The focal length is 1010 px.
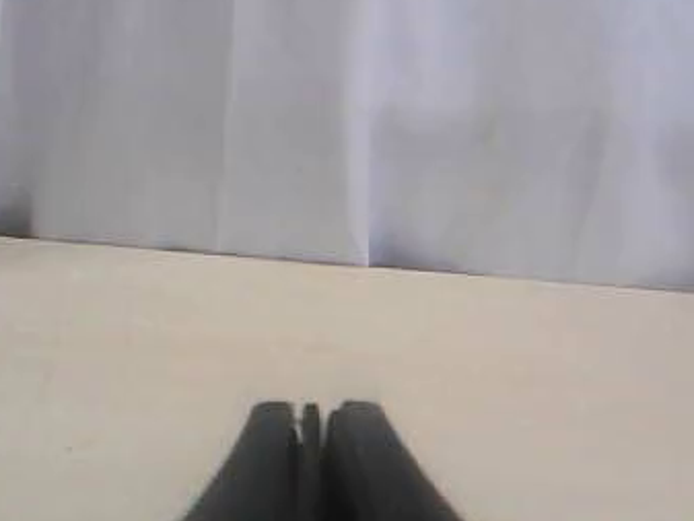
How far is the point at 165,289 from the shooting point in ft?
2.162

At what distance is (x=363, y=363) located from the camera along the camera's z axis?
0.584 meters

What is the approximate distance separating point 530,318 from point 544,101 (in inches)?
5.52

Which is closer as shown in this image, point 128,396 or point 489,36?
point 128,396

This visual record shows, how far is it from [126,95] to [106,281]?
123mm

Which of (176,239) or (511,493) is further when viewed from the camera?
(176,239)

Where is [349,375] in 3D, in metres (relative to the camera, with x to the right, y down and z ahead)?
(0.001, 0.065, 0.570)

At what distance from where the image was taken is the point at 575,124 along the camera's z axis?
0.664 metres

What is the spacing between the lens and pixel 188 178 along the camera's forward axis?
0.687 m

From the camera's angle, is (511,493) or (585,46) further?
(585,46)

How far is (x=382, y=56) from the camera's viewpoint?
0.646 metres

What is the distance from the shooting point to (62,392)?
537mm

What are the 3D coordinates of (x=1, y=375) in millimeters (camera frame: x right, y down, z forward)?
(-187, 62, 548)

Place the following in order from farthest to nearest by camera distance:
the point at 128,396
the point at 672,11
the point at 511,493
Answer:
the point at 672,11 → the point at 128,396 → the point at 511,493

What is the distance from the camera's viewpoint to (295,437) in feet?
0.361

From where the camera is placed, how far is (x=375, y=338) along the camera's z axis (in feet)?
2.014

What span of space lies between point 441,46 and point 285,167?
0.130 meters

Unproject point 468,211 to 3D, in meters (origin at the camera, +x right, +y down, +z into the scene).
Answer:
(0.083, -0.034, 0.694)

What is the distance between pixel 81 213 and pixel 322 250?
0.558 feet

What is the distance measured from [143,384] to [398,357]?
5.84 inches

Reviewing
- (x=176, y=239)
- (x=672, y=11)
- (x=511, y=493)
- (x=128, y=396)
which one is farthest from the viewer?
(x=176, y=239)

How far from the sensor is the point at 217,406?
531mm

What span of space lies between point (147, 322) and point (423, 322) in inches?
6.73
